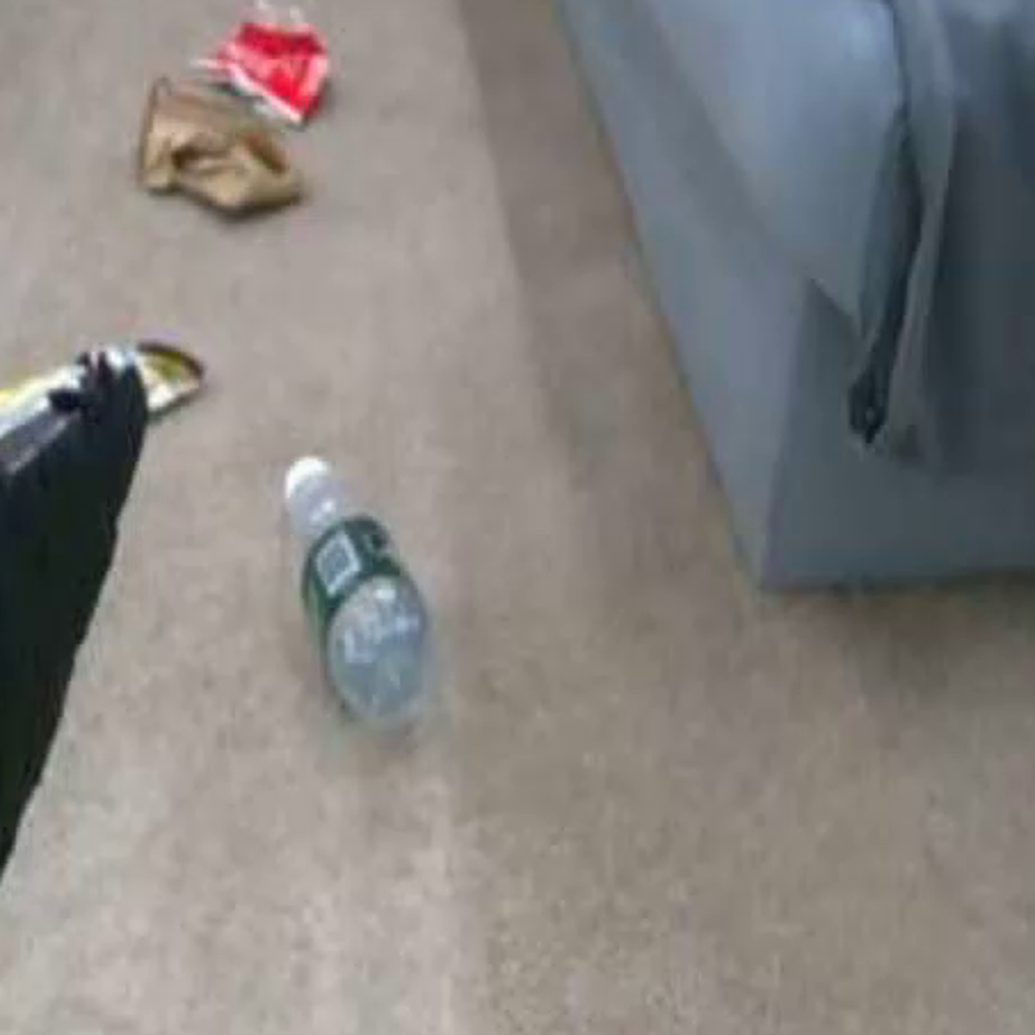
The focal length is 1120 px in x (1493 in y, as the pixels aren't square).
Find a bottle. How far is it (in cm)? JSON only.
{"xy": [355, 622], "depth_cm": 61.0}
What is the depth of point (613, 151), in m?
1.050
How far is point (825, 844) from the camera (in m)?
0.607
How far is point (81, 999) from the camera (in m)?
0.537
